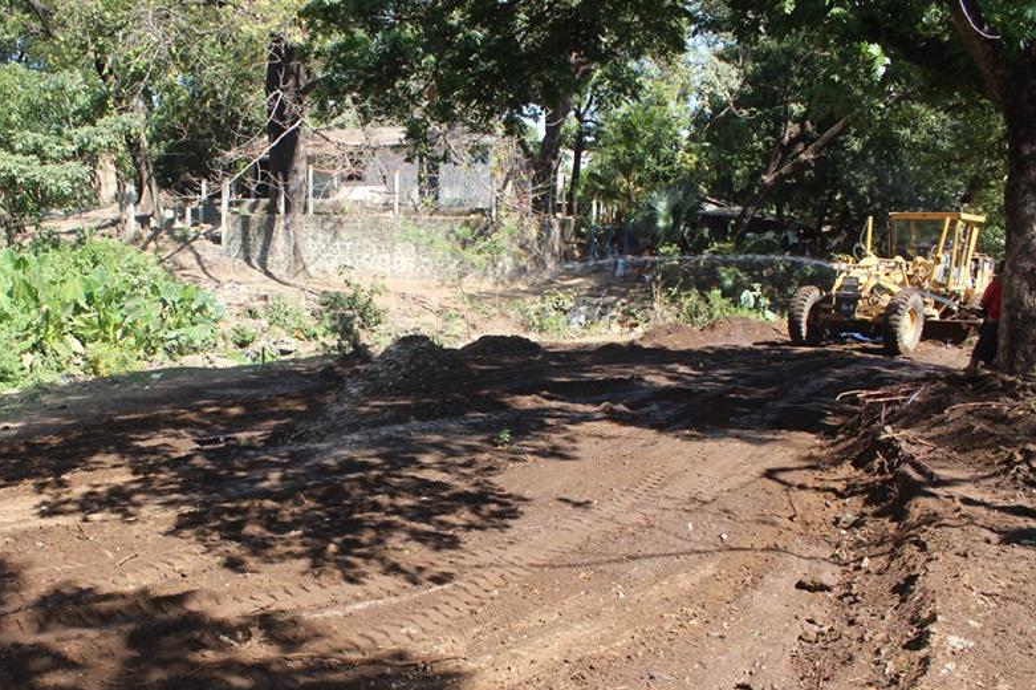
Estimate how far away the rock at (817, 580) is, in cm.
673.8
